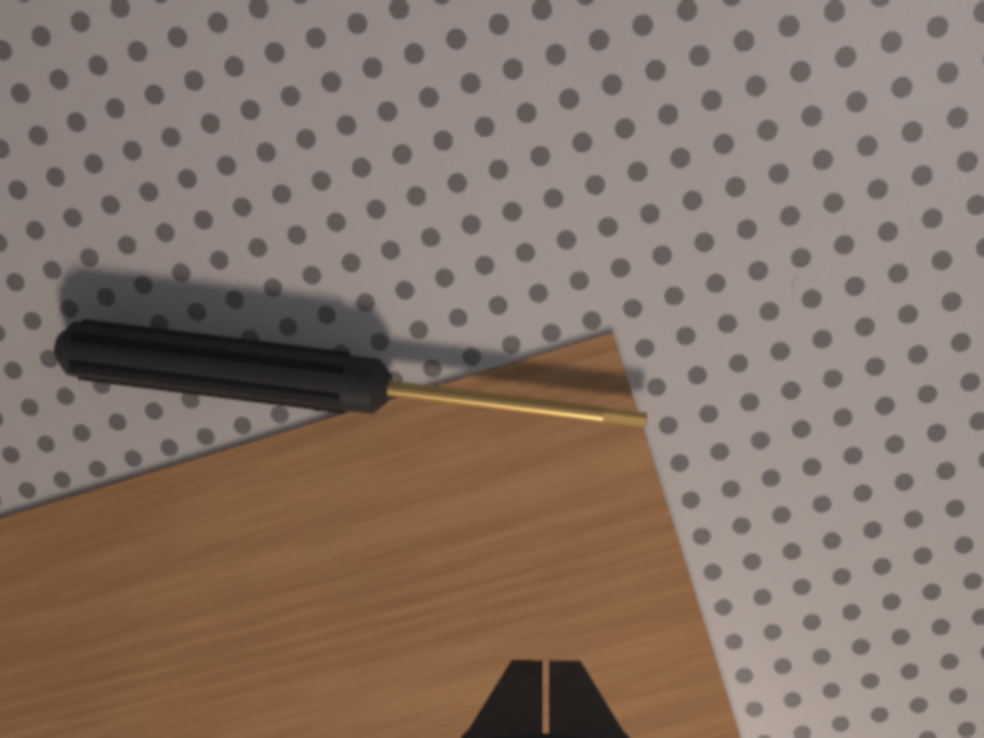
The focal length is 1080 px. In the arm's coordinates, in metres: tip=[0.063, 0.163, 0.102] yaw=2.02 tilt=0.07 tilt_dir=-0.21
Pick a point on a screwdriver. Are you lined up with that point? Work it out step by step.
Screwdriver: at (272, 372)
Where the gripper would land: (571, 373)
Offset right in the picture: about -0.066 m
Offset up in the picture: about 0.003 m
Picture right, in the arm's axes = (cos(yaw), sin(yaw)) = (cos(2.02), sin(2.02)) = (-0.434, 0.901)
Picture up, in the arm's axes = (-sin(yaw), cos(yaw)) = (-0.901, -0.434)
Move = offset right * picture right + offset up * picture up = -0.066 * (-0.434, 0.901) + 0.003 * (-0.901, -0.434) = (0.026, -0.061) m
Target = tip + move = (0.063, 0.163) + (0.026, -0.061) = (0.089, 0.102) m
Length of the move = sqrt(0.026^2 + (-0.061)^2) = 0.066 m
Lined up (within 0.02 m)? 0.066 >= 0.02, so no
